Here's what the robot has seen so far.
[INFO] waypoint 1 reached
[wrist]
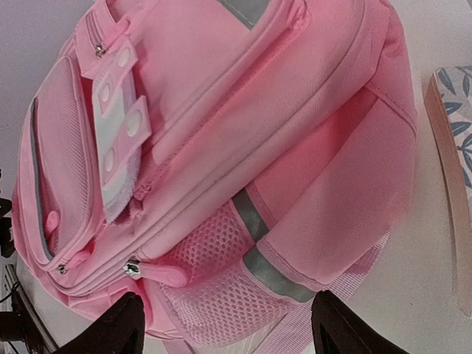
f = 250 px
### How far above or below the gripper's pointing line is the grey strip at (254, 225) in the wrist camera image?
up by 1.2 cm

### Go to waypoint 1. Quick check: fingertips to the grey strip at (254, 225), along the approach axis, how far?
3.8 cm

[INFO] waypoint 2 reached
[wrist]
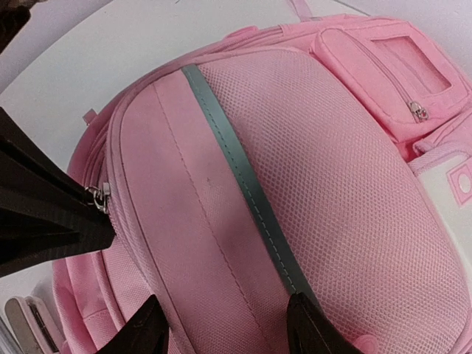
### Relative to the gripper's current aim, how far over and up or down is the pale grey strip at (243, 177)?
right by 0.4 cm, up by 3.4 cm

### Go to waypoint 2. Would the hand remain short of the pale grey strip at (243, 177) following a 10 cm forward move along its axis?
no

